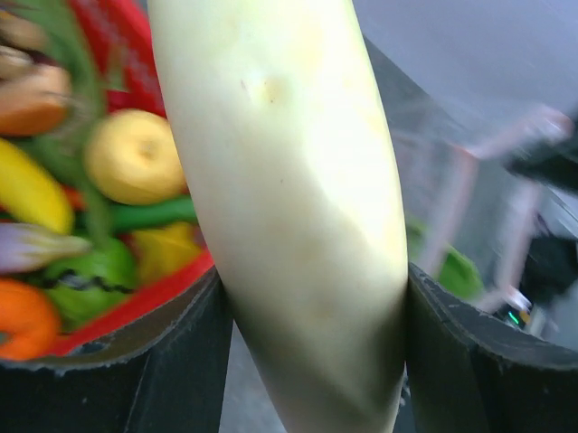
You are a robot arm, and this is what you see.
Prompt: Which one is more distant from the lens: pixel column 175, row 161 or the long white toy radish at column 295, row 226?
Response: Pixel column 175, row 161 is further.

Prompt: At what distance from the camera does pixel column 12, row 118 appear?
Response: 29.4 centimetres or so.

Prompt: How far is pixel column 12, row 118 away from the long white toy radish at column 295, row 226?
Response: Straight line: 28.4 centimetres.

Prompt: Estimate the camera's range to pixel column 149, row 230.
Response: 30.7 centimetres or so.

